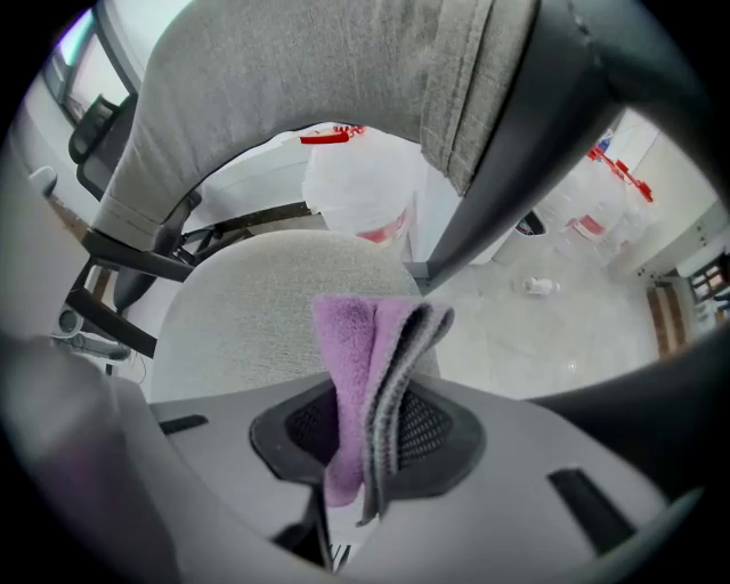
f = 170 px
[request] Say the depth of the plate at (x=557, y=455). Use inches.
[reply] not in the image
[request] Where in the image do you see a white plastic bag, and how far from the camera (in inches)?
[reply] (x=358, y=184), 13.8 inches
